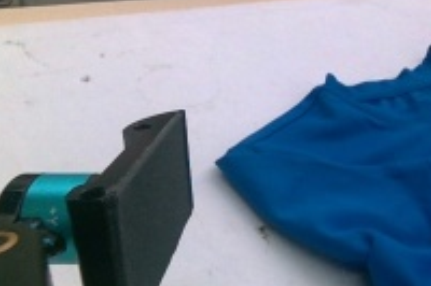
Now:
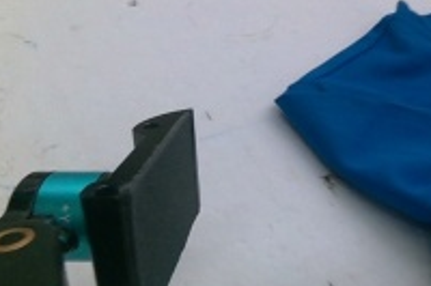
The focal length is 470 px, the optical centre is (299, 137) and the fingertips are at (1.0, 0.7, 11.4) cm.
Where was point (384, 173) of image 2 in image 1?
[311, 221]
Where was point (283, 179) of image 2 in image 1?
[222, 231]
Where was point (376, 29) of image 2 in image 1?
[307, 98]
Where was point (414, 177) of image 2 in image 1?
[337, 223]
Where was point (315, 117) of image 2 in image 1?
[252, 175]
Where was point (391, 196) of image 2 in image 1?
[317, 241]
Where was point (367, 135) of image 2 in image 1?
[297, 189]
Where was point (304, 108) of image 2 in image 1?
[242, 168]
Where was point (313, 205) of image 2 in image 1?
[248, 253]
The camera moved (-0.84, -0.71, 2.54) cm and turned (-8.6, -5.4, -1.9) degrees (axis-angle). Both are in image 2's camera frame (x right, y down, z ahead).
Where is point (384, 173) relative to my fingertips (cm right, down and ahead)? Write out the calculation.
Match in image 1: (311, 221)
Lens distortion: small
Without the rotation = (311, 221) rotated by (8.6, 5.4, 1.9) degrees = (353, 151)
Shift in x = 353 − 384 = -31 px
Pixels from centre = 353 − 299 = 54 px
Depth = (focal length × move right − pixels from centre × move ahead) / shift = (470 × (-0.84) − 54 × 2.54) / (-31) = (-394.8 − 137.16) / (-31) = -531.96 / (-31) = 17.2 cm
Right of the camera = (x − centre x) × depth / focal length = (384 − 299) × 17.2 / 470 = 3.1 cm
Down from the camera = (y − centre y) × depth / focal length = (173 − 137) × 17.2 / 470 = 1.3 cm
Offset = (right, down, depth) − fingertips = (3.1, 1.3, 17.2) − (1.0, 0.7, 11.4) = (2.1, 0.6, 5.8) cm
Would closing now pinch that exact spot? no
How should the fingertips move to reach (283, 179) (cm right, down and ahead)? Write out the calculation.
Match in image 1: (222, 231)
Lens distortion: small
Without the rotation = (222, 231) rotated by (8.6, 5.4, 1.9) degrees = (266, 157)
Shift in y = 157 − 179 = -22 px
Pixels from centre = 157 − 137 = 20 px
Depth = (focal length × move down − pixels from centre × move ahead) / shift = (470 × (-0.71) − 20 × 2.54) / (-22) = (-333.7 − 50.8) / (-22) = -384.5 / (-22) = 17.5 cm
Right of the camera = (x − centre x) × depth / focal length = (283 − 299) × 17.5 / 470 = -0.6 cm
Down from the camera = (y − centre y) × depth / focal length = (179 − 137) × 17.5 / 470 = 1.6 cm
Offset = (right, down, depth) − fingertips = (-0.6, 1.6, 17.5) − (1.0, 0.7, 11.4) = (-1.6, 0.9, 6.1) cm
Would closing now pinch that exact spot? no
